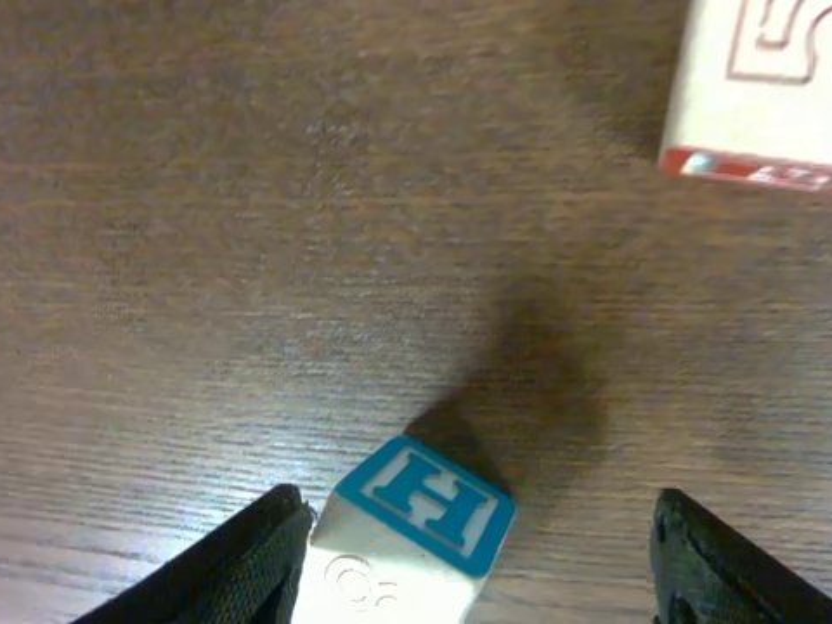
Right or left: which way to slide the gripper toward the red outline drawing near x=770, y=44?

right

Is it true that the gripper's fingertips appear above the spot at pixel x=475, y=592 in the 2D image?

yes

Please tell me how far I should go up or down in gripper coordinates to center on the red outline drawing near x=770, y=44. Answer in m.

up 0.072

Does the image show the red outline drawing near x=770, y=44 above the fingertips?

yes

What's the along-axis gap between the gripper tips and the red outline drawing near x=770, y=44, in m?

0.007

